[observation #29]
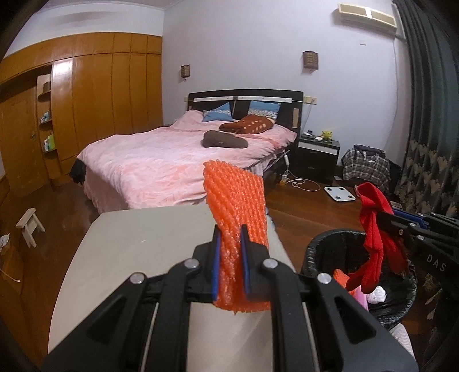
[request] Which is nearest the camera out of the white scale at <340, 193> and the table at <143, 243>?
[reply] the table
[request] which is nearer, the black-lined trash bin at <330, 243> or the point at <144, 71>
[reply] the black-lined trash bin at <330, 243>
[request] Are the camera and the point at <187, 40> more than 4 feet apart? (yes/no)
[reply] yes
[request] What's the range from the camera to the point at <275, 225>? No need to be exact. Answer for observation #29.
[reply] roughly 4 feet
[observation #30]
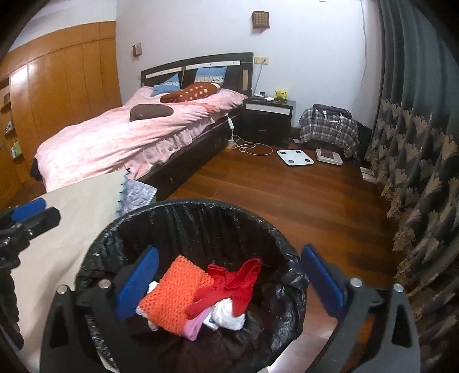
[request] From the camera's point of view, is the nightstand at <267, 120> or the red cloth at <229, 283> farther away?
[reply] the nightstand
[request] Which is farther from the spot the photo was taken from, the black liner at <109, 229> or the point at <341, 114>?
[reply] the point at <341, 114>
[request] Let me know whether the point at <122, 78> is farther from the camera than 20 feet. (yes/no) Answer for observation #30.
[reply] no
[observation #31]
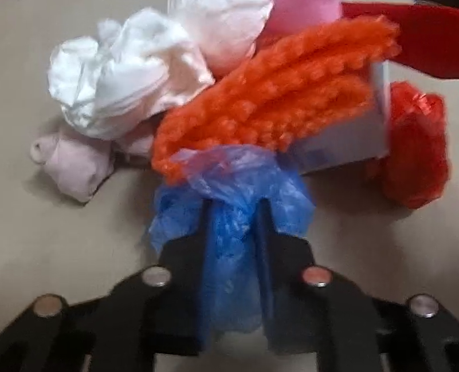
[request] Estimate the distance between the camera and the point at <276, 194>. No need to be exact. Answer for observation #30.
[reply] roughly 4 feet
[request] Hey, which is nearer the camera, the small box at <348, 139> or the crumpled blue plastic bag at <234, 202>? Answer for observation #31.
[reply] the crumpled blue plastic bag
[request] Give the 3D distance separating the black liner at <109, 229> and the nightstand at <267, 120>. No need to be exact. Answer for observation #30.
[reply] roughly 6 feet
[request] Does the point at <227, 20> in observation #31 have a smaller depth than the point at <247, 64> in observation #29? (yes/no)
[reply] yes
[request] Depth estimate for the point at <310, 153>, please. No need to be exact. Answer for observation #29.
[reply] roughly 6 feet
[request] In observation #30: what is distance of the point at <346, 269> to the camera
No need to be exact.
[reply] roughly 2 feet
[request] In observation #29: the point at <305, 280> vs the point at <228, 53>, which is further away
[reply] the point at <228, 53>
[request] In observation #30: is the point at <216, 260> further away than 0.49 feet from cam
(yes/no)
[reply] yes
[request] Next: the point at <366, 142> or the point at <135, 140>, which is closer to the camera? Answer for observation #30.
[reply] the point at <135, 140>
